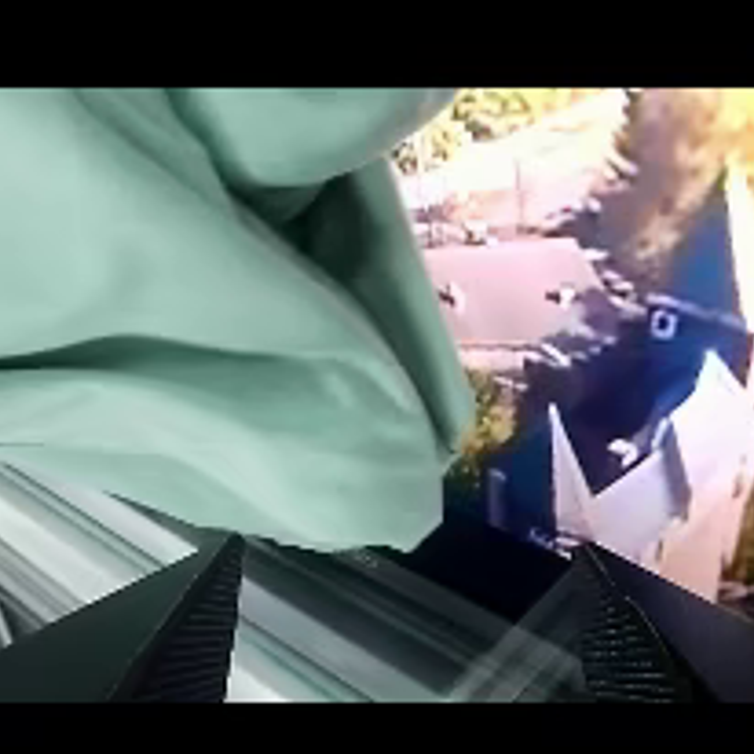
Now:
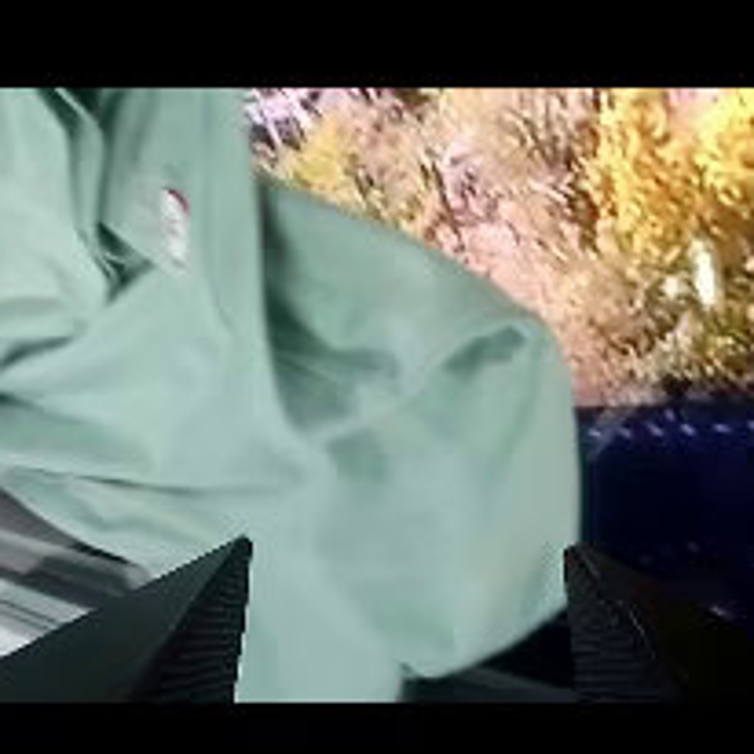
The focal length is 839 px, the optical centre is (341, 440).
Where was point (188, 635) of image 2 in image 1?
on the gripper
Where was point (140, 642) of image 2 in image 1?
on the gripper
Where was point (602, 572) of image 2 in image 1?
on the gripper
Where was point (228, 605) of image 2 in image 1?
on the gripper
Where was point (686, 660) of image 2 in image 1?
on the gripper
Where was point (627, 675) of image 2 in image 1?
on the gripper
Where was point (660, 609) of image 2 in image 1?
on the gripper
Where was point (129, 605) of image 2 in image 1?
on the gripper
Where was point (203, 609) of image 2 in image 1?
on the gripper
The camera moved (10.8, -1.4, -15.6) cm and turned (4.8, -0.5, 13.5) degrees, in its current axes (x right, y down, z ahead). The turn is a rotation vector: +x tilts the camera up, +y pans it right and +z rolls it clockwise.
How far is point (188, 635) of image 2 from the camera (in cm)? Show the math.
Match in image 1: it moves with the camera, so can't triangulate
Depth by eye ≈ 13.1 cm
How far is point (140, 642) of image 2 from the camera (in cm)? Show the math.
Match in image 1: it moves with the camera, so can't triangulate
Depth by eye ≈ 11.6 cm
